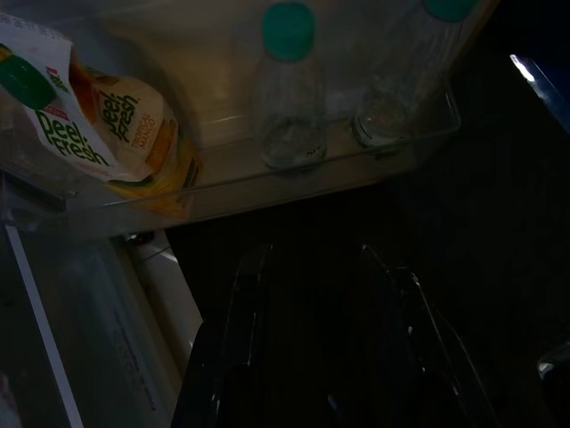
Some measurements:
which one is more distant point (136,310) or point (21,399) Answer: Point (136,310)
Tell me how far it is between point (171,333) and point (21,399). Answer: 31.4 cm
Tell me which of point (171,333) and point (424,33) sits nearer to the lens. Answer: Point (424,33)
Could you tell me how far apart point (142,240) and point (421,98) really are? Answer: 58.9 cm
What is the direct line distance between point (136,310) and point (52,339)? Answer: 23.2 cm
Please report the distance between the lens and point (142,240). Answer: 69.7 cm
